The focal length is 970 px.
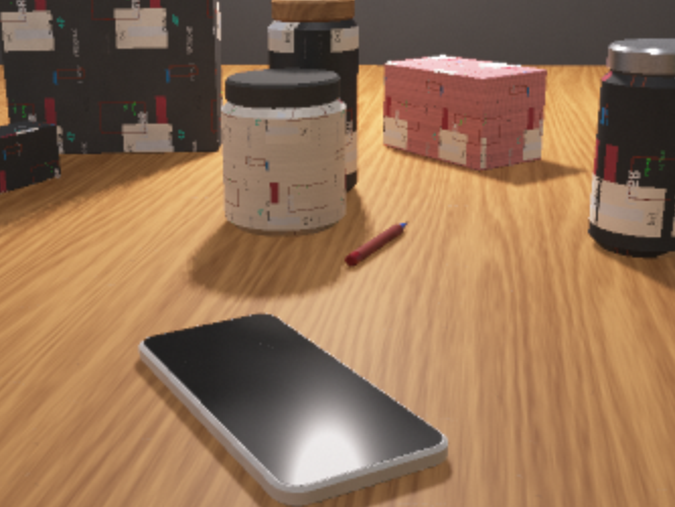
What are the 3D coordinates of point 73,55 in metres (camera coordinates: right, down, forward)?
(-0.229, -0.171, 0.820)

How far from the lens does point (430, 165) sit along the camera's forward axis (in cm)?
79.8

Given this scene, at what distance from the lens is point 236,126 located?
598mm

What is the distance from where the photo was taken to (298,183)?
1.970ft

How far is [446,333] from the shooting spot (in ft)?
1.54

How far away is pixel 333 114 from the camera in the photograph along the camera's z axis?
60.2 centimetres

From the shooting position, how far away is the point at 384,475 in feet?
1.12

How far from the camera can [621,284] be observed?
53.5 cm

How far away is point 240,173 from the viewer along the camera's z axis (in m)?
0.61

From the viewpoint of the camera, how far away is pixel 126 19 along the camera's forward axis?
0.81 m
